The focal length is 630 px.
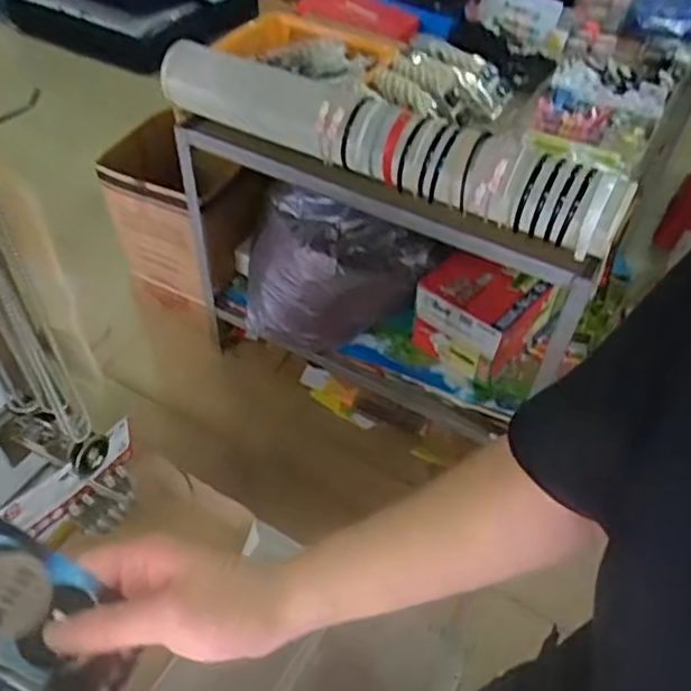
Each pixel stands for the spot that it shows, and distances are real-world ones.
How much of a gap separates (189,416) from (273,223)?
600 mm

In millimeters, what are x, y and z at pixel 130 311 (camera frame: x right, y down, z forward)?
(-629, -100, 1850)

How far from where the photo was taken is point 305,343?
1.745 meters

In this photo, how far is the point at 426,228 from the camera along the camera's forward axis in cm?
127.4

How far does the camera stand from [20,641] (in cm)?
30.3

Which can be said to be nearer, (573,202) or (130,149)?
(573,202)

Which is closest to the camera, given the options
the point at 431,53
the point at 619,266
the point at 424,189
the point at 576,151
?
the point at 424,189

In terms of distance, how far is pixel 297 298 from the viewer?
1.623 m

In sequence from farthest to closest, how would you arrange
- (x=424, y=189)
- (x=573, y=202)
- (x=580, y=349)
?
(x=580, y=349), (x=424, y=189), (x=573, y=202)

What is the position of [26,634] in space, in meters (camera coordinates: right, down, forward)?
(-0.154, 0.139, 0.305)

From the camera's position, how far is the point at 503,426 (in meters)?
1.623

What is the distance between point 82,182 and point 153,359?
551 mm

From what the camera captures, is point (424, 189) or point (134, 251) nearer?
point (424, 189)

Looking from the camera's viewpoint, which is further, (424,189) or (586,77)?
(586,77)

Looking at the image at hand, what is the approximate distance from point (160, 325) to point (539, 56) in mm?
1357

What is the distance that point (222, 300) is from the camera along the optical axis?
1.851 metres

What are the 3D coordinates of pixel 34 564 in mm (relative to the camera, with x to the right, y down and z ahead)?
(-157, 111, 319)

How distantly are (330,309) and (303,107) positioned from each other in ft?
1.679

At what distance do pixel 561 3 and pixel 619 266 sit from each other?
0.895 m

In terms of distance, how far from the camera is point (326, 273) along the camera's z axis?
156.8 centimetres

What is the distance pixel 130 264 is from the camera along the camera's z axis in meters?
1.918

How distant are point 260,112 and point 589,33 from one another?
1.160 meters

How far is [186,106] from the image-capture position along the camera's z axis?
4.568 ft
